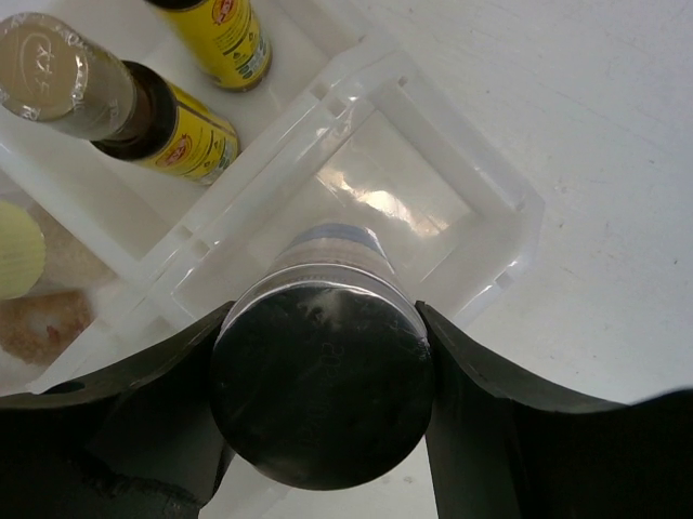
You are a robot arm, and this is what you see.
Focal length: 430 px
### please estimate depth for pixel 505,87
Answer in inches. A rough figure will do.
The camera is 10 inches from pixel 505,87.

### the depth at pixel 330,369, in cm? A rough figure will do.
The camera is 10 centimeters from pixel 330,369.

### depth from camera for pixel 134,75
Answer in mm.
Estimated at 149 millimeters.

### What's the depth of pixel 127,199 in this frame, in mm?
The depth is 248 millimeters.

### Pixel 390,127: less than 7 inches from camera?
no

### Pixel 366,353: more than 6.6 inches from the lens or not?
no

